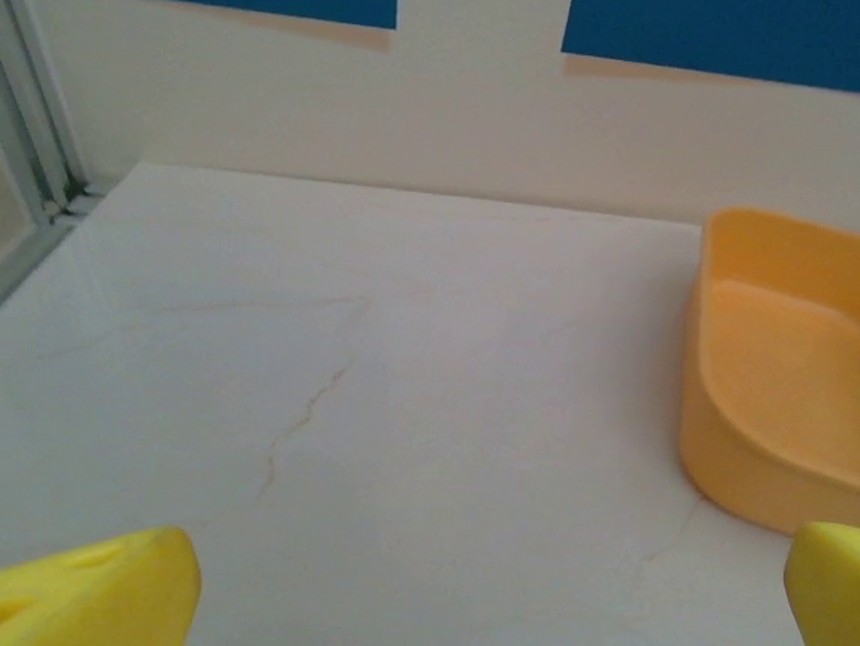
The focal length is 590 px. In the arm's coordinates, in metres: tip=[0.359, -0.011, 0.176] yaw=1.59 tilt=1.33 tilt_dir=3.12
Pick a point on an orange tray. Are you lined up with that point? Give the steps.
Orange tray: at (820, 390)
Spot straight below the gripper: below the image
Gap right in the image ≈ 0.241 m
Gap up in the image ≈ 0.222 m
Image right, in the arm's axes = (cos(yaw), sin(yaw)) = (cos(1.59), sin(1.59)) = (-0.019, 1.000)
Image up, in the arm's axes = (-sin(yaw), cos(yaw)) = (-1.000, -0.019)
Move = gap right · image right + gap up · image up = 0.241 · (-0.019, 1.000) + 0.222 · (-1.000, -0.019) = (-0.227, 0.237) m
New position = tip + move = (0.359, -0.011) + (-0.227, 0.237) = (0.132, 0.226) m
Length of the move = √((-0.227)² + 0.237²) = 0.328 m
Lined up (within 0.02 m)? 0.328 ≥ 0.02, so no
